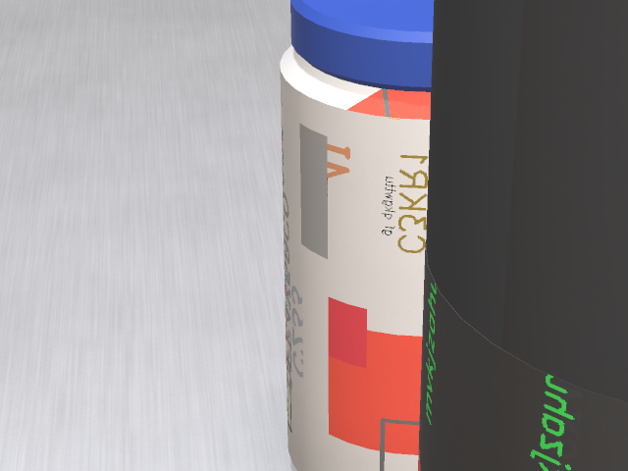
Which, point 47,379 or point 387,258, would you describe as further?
point 47,379

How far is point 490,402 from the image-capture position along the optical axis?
0.193 metres

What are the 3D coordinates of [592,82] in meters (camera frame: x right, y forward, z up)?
(0.032, 0.161, 0.018)

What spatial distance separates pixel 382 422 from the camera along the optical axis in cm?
37.3

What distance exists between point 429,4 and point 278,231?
0.221 metres

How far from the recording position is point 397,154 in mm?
336

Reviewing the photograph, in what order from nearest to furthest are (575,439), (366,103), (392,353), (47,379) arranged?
(575,439), (366,103), (392,353), (47,379)

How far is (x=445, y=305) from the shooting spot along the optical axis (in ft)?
0.653

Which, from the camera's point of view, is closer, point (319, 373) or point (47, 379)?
point (319, 373)

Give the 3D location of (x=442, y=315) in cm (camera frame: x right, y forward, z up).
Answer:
(1.8, 20.1, -1.2)

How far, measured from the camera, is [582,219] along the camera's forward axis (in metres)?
0.169

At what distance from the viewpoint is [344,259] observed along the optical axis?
0.356m

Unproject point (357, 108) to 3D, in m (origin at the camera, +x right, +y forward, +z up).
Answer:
(0.010, 0.335, 0.030)

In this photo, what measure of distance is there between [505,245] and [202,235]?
1.238ft

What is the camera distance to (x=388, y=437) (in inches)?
14.76

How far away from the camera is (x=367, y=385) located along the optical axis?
36.9cm

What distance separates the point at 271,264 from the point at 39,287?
0.087m

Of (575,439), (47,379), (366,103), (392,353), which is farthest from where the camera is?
(47,379)

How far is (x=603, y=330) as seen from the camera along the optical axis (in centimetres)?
17.3

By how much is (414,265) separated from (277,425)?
0.356 ft

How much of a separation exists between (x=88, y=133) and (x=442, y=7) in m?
0.471

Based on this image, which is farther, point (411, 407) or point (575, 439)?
point (411, 407)

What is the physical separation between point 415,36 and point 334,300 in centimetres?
7.6
